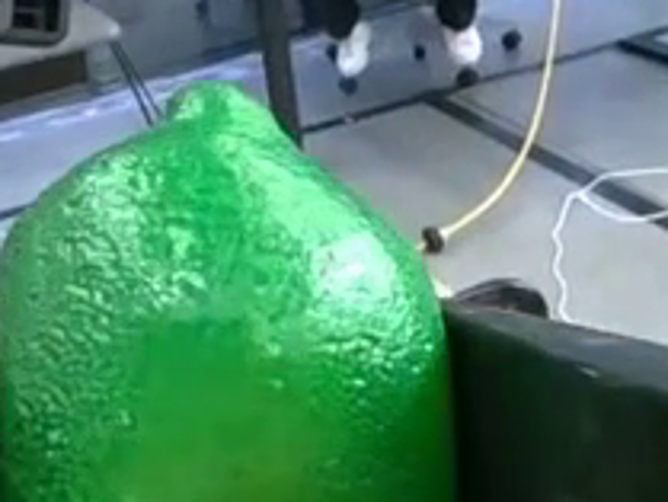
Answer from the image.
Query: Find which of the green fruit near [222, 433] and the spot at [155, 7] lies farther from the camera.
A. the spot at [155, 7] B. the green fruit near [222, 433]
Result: A.
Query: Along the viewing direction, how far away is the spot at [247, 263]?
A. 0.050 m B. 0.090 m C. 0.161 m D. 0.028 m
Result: B.
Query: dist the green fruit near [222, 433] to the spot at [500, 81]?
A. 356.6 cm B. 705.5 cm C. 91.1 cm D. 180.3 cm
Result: A.
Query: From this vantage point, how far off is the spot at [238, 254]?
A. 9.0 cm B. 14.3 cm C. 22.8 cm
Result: A.
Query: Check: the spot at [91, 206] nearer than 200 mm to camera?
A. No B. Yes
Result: B.
